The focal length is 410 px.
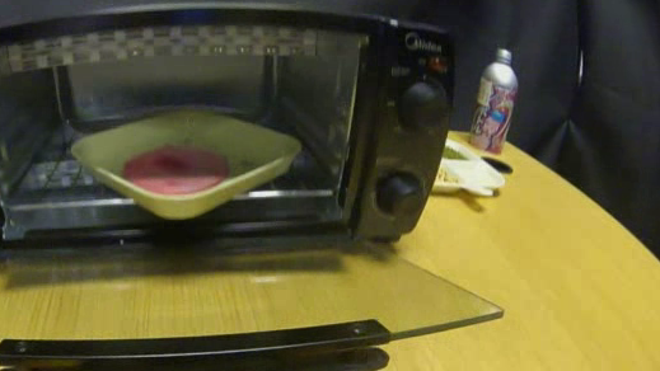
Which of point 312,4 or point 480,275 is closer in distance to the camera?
point 480,275

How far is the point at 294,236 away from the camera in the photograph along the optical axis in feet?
0.872

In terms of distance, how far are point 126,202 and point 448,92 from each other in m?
0.217

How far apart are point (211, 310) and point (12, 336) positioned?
124mm

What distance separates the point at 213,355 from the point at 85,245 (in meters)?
0.178

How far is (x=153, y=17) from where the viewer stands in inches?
6.91

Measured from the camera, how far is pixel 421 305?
0.257m

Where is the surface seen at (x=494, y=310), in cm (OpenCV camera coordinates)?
(12.5, 9.2, 26.6)

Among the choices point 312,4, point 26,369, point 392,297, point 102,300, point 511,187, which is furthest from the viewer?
point 312,4

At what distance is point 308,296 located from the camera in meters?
0.247

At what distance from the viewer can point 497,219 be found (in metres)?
0.399

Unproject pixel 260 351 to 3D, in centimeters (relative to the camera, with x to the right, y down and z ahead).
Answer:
(-1.6, 4.8, 9.6)

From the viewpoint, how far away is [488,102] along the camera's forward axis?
54.6 centimetres

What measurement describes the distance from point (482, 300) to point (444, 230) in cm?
9.3

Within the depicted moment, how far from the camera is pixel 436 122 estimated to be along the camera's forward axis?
24.3cm

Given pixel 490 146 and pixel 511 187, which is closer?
pixel 511 187

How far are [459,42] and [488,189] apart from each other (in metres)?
0.419

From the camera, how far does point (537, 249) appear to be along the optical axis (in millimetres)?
360

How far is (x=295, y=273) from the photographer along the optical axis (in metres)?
0.266

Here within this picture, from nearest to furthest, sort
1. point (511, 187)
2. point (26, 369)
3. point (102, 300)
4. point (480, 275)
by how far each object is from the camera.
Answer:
1. point (26, 369)
2. point (102, 300)
3. point (480, 275)
4. point (511, 187)

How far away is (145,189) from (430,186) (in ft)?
0.611

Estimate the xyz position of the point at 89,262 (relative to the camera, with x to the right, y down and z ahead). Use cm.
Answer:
(-15.9, 5.6, 23.2)

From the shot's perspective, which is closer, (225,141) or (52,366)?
(52,366)
